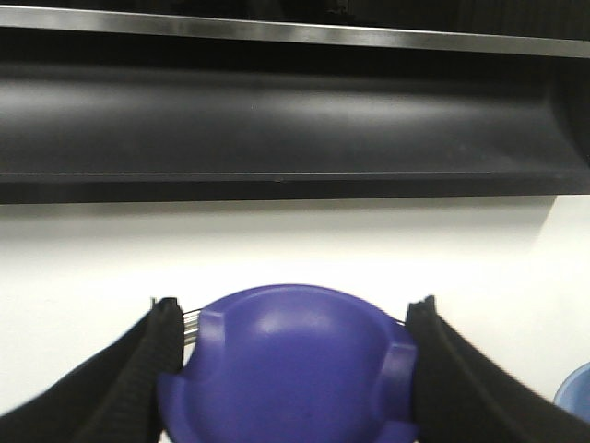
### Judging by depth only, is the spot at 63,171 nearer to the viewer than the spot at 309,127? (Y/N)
Y

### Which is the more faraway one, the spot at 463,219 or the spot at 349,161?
the spot at 463,219

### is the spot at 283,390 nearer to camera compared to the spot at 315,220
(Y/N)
Y

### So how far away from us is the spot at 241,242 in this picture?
43.1 cm

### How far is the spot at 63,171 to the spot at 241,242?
16.4 cm

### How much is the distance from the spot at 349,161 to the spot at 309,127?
4.5 cm

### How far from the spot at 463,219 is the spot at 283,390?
40.8 cm

